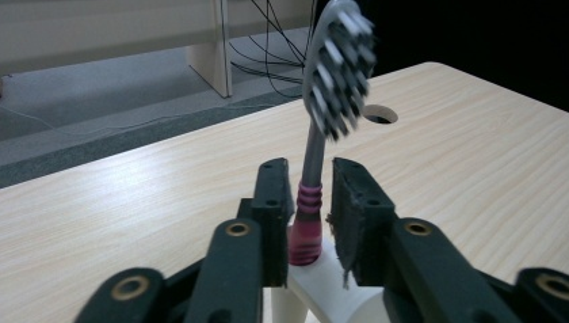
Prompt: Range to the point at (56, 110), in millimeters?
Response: Somewhere near 1510 millimeters.

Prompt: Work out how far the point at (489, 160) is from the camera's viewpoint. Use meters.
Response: Estimated at 0.325 meters.

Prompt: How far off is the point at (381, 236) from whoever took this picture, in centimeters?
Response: Roughly 7.6 centimeters.

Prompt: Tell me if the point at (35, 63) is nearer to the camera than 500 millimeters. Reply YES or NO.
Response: NO

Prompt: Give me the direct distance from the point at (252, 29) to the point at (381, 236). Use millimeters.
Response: Roughly 1641 millimeters.

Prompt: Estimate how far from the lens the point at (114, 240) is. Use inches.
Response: About 8.9 inches.

